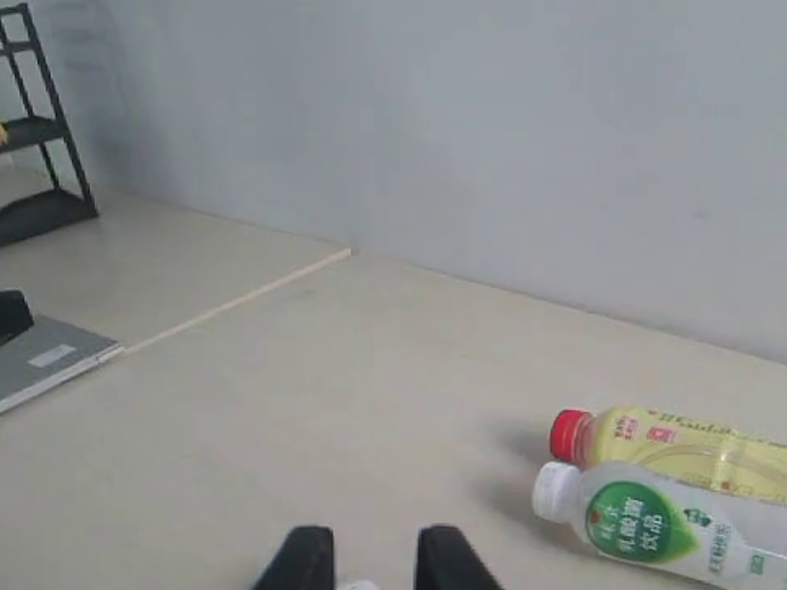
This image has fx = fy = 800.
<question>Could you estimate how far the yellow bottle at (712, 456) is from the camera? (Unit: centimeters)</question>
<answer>54.5 centimeters.</answer>
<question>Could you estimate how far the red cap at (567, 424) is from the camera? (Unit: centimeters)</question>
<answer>62.5 centimeters.</answer>
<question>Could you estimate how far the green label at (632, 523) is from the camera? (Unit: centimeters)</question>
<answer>51.3 centimeters.</answer>
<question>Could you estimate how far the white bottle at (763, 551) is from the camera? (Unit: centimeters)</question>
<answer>47.3 centimeters.</answer>
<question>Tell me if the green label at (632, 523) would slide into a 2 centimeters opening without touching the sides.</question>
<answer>No.</answer>
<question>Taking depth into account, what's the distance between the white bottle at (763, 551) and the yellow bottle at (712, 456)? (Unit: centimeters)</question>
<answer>8.6 centimeters.</answer>
